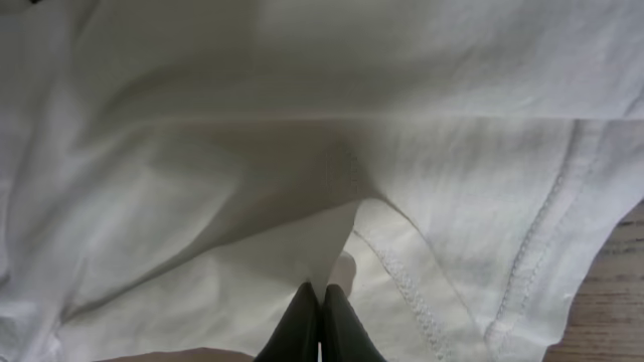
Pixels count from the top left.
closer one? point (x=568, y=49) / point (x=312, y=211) point (x=568, y=49)
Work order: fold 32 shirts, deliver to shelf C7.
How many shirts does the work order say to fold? 32 shirts
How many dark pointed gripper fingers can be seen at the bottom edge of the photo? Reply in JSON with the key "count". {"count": 2}
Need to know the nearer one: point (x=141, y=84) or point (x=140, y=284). Point (x=141, y=84) is nearer the lens.
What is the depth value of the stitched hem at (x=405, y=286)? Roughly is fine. Around 12 cm.
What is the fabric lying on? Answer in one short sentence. The fabric is lying on a wooden surface.
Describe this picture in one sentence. A close-up view shows a rumpled white piece of fabric with stitched seams spread over a brown wood-grain surface, with the tips of a dark gripper at the bottom.
